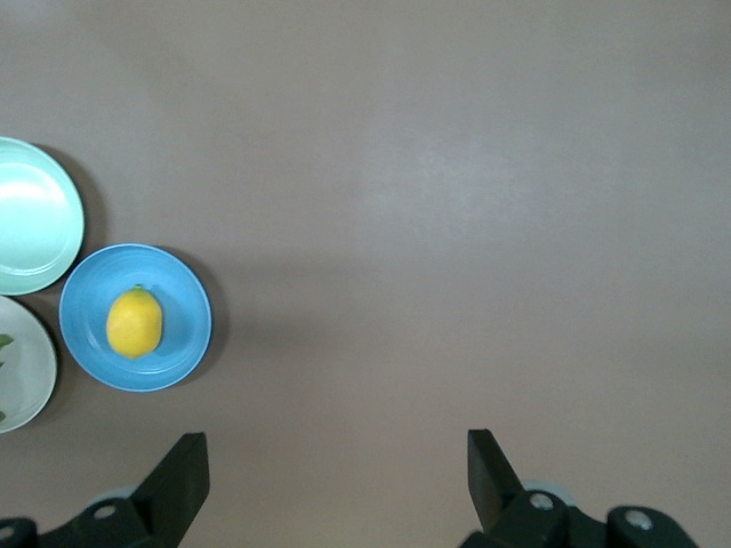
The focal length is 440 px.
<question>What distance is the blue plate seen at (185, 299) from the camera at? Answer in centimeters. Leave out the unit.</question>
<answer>58.5</answer>
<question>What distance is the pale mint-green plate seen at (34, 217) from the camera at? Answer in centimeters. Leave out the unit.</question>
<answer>57.4</answer>
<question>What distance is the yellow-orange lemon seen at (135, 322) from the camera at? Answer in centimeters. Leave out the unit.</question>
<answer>53.6</answer>
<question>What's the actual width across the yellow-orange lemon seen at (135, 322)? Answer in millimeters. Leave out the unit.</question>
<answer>75</answer>
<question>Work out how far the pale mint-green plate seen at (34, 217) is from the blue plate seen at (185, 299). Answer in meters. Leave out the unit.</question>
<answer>0.223</answer>
